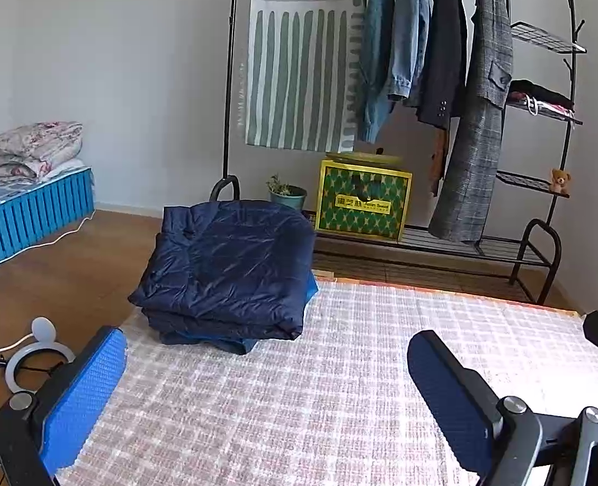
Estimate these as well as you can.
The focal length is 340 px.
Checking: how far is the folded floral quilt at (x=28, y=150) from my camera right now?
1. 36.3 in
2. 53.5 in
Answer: 2.
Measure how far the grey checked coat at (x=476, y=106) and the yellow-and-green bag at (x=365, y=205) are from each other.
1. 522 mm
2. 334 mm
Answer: 1.
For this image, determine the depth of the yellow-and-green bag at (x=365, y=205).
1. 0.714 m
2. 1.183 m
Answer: 2.
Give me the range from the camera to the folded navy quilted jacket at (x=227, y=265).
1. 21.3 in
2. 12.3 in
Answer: 1.
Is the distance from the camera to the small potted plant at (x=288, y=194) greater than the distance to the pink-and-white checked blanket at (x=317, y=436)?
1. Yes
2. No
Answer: 1.
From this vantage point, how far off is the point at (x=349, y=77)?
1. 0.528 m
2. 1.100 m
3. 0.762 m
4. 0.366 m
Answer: 2.
